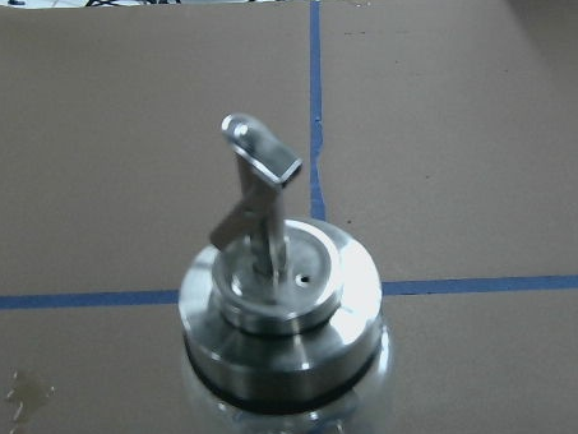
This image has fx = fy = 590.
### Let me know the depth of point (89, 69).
Approximately 55.6 centimeters.

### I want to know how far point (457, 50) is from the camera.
Approximately 55.1 centimeters.

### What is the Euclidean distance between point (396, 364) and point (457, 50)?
Approximately 34.9 centimeters.

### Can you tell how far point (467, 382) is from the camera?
Approximately 30.7 centimeters.

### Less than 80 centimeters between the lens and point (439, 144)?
Yes.

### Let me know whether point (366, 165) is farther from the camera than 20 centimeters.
Yes.

